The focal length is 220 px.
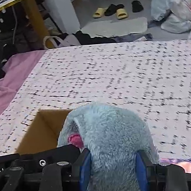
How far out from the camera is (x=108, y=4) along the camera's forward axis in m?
2.552

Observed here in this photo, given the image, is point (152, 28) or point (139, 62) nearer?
point (139, 62)

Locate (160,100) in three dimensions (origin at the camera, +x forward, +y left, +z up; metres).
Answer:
(0.481, -0.147, -0.010)

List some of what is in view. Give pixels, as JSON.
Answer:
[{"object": "phone", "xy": [182, 165]}]

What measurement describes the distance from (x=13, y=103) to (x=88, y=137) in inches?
24.65

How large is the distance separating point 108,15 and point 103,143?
2.277m

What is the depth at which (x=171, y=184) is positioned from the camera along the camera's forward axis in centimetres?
7.5

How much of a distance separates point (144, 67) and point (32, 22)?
85.9cm

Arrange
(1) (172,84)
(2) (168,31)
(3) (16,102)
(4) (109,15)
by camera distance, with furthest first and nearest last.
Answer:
(4) (109,15) → (2) (168,31) → (3) (16,102) → (1) (172,84)

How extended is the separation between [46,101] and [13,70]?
0.348 meters

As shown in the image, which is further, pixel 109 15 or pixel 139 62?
pixel 109 15

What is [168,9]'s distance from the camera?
1.591 metres

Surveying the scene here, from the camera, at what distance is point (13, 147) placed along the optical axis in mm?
494

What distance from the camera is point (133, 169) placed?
126mm

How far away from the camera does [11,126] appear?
58.9 cm

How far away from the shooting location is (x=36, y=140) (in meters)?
0.407

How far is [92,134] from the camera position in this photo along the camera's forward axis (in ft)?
0.444

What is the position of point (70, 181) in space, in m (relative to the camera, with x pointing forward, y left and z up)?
(0.090, 0.011, -0.037)
